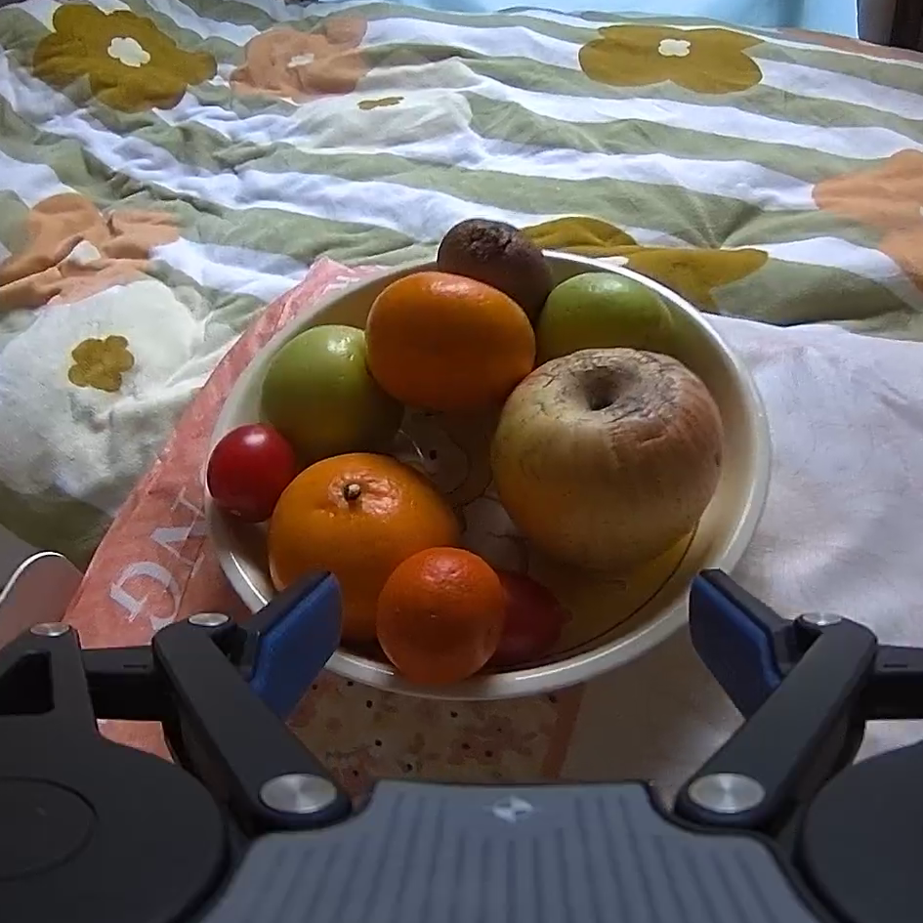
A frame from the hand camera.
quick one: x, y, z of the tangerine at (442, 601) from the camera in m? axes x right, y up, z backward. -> (-0.017, -0.051, -0.188)
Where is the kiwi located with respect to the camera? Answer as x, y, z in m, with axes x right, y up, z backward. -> (-0.008, 0.059, -0.272)
